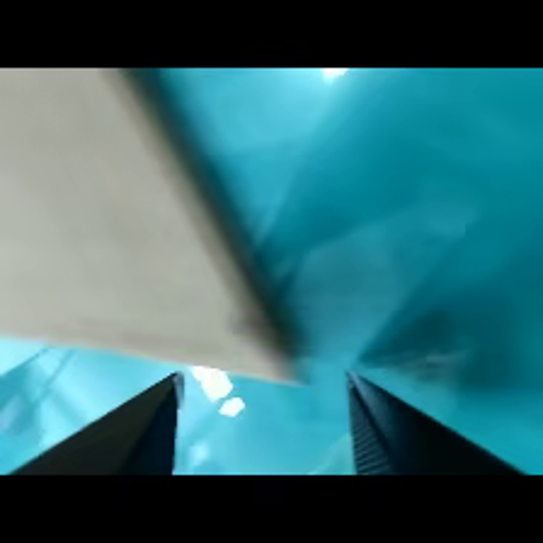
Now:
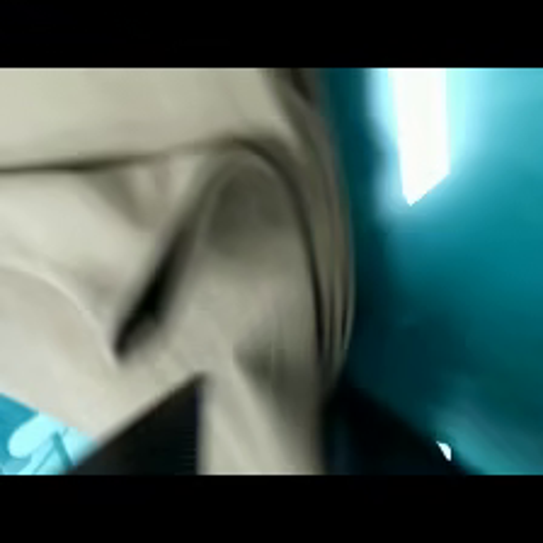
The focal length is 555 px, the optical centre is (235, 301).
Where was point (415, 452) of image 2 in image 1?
on the gripper
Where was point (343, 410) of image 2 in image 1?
on the gripper
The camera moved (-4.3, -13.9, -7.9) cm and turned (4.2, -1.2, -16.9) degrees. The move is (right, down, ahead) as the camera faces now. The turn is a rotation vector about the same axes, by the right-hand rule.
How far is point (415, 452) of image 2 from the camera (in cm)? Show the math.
In image 1: it moves with the camera, so can't triangulate
Depth ≈ 11.1 cm
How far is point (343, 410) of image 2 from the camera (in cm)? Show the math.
In image 1: it moves with the camera, so can't triangulate
Depth ≈ 13.9 cm
